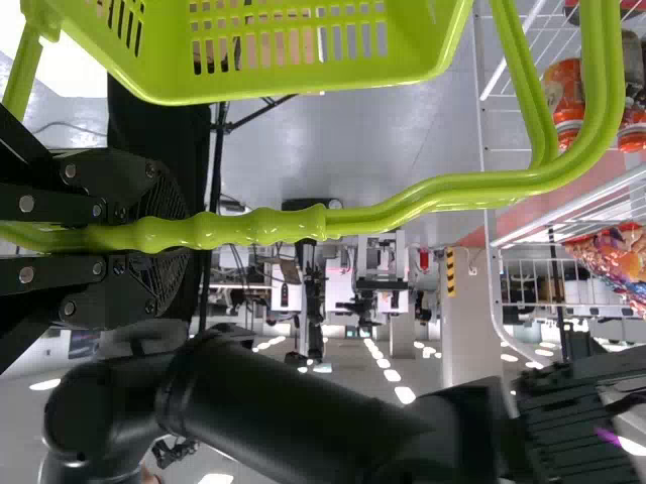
(1) Estimate the distance from the camera to the point at column 291, row 40. Use millimeters. Format: JSON
Solution: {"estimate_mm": 356}
(2) From this vantage point, how far off is the point at column 443, row 199? Use millimeters. Format: JSON
Solution: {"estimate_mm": 170}
(3) need distance the green basket at column 272, row 89 to the point at column 333, row 441
Use millimeters. Format: JSON
Solution: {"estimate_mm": 283}
(4) How far away from the viewer does the point at column 367, row 424 sit? Use millimeters. Format: JSON
Solution: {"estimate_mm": 252}
